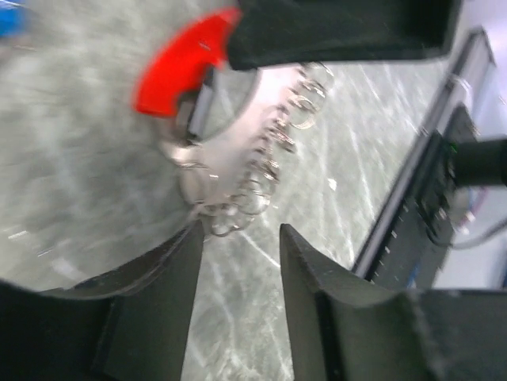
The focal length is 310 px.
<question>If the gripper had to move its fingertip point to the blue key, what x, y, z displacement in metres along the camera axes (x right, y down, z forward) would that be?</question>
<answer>(-0.097, -0.089, -0.017)</answer>
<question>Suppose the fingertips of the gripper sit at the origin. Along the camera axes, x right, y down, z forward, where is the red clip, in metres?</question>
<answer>(-0.037, -0.084, 0.023)</answer>
